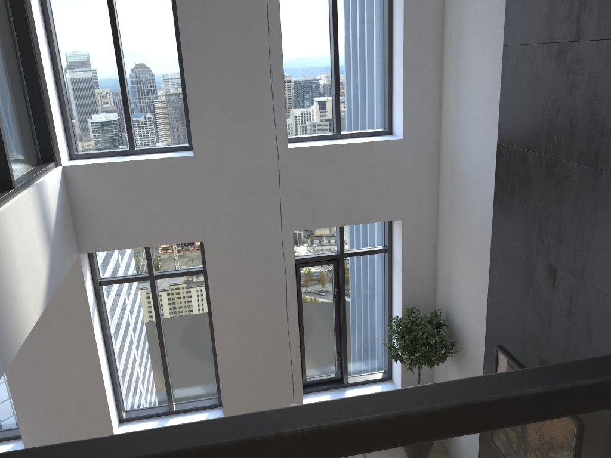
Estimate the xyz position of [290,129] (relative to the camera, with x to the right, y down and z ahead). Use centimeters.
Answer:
(-18, -115, 611)

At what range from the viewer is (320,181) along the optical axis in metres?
5.88

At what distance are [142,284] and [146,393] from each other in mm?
1498

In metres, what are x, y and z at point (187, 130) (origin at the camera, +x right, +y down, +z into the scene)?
(-1.29, -1.07, 5.78)

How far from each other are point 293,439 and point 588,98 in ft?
10.7

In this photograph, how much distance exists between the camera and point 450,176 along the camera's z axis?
5839 millimetres

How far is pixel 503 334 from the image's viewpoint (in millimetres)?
4440

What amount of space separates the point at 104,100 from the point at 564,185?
455cm

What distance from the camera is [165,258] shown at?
20.6 ft

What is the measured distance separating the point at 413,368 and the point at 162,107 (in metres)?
4.44

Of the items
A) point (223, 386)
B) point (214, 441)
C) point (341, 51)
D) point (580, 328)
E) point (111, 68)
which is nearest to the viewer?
point (214, 441)

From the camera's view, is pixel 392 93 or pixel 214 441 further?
pixel 392 93

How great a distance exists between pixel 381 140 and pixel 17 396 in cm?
499

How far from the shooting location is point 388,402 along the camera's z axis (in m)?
0.65

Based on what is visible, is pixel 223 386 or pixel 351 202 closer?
pixel 351 202

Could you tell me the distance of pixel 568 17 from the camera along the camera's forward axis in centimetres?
327

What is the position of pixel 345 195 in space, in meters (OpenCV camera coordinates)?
(0.46, -0.37, 5.98)

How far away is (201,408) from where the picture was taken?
6828 millimetres

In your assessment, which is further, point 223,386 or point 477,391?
point 223,386

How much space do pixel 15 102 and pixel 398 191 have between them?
13.0ft

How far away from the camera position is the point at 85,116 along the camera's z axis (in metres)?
5.66

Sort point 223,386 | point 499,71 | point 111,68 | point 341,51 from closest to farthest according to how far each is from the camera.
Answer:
1. point 499,71
2. point 111,68
3. point 341,51
4. point 223,386

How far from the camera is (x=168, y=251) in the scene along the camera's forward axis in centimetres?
627
